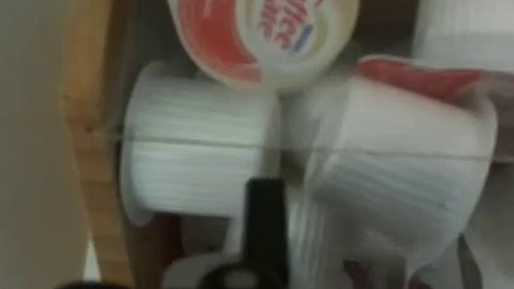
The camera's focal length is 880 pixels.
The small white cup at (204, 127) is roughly 3cm across.
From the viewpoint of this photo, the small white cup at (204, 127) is 16cm away.
